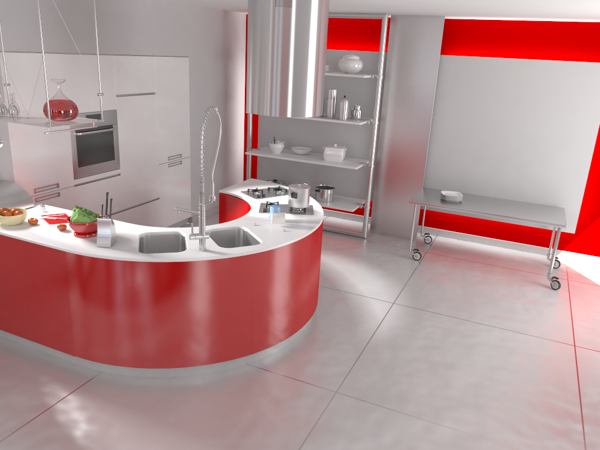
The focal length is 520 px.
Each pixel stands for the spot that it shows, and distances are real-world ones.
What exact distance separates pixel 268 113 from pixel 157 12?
88.5 inches

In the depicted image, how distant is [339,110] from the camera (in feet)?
19.6

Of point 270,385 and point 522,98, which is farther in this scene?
point 522,98

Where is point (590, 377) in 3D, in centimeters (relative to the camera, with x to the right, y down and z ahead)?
(212, 111, 379)

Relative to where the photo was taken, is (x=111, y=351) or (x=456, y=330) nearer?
(x=111, y=351)

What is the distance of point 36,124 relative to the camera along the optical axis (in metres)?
3.23

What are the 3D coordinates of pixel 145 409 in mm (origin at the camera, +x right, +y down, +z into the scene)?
(-956, 1137, 3206)

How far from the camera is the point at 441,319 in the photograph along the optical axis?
178 inches

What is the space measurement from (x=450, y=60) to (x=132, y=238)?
13.4ft

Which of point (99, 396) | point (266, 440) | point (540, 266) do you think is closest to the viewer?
point (266, 440)

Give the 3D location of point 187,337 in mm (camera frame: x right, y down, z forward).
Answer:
(-739, 743, 3421)

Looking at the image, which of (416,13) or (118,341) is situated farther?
(416,13)

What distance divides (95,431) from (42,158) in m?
2.50

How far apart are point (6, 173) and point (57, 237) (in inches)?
43.9

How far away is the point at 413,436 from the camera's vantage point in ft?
10.2

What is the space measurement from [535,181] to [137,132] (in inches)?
172

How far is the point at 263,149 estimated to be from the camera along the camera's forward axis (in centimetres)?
676

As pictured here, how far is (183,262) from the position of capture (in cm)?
325

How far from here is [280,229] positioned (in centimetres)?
388

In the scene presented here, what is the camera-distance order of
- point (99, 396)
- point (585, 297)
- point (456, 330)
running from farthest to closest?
point (585, 297)
point (456, 330)
point (99, 396)

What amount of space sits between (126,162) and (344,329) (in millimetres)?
2859

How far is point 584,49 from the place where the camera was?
5.50 m

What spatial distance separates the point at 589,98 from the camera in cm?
534
